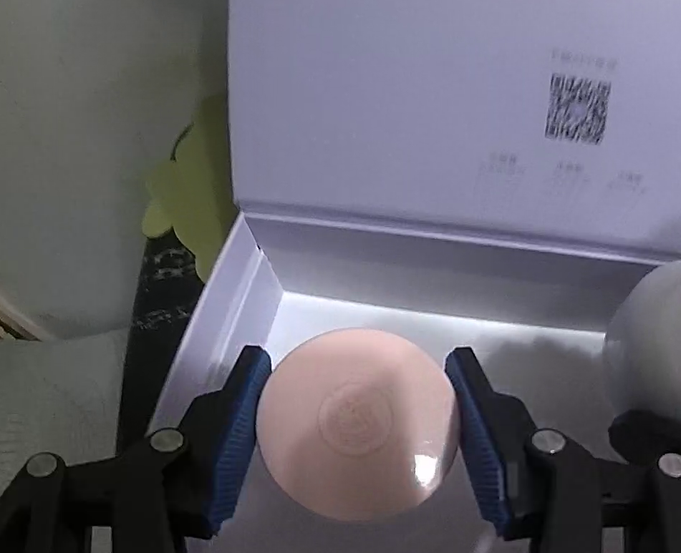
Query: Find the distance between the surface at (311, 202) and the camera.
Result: 14.9 centimetres.
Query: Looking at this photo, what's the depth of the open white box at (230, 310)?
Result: 15.7 centimetres.
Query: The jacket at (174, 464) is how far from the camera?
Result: I can't find the jacket in this picture.
